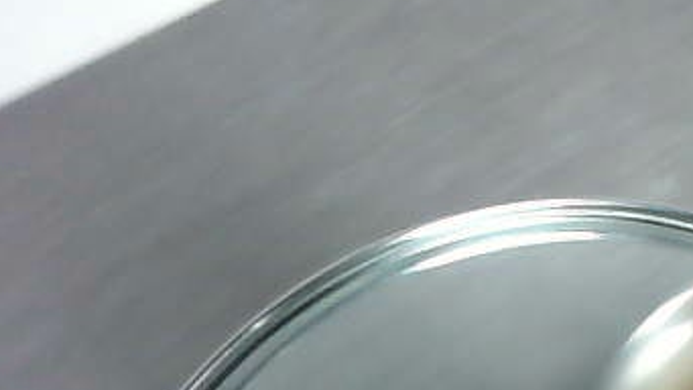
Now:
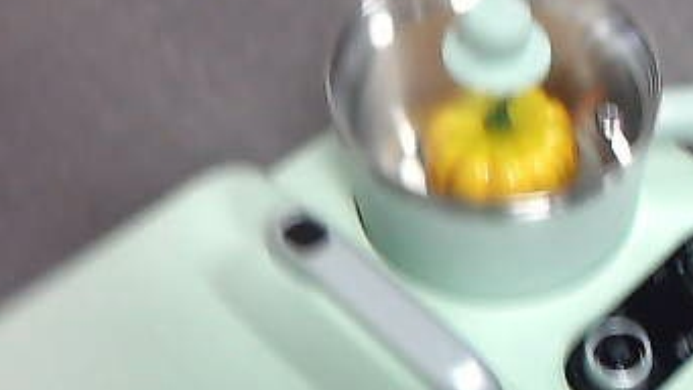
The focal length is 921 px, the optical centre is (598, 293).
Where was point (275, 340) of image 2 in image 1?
out of view
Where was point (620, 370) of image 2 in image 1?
out of view
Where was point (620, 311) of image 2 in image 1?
out of view
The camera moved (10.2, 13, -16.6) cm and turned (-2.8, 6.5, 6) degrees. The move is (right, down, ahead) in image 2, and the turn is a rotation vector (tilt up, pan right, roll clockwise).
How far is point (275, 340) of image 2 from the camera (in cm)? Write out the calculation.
In image 1: out of view, so can't triangulate
Depth by eye ≈ 42.1 cm
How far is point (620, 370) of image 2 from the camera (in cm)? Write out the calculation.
In image 1: out of view, so can't triangulate
Depth by eye ≈ 44.4 cm
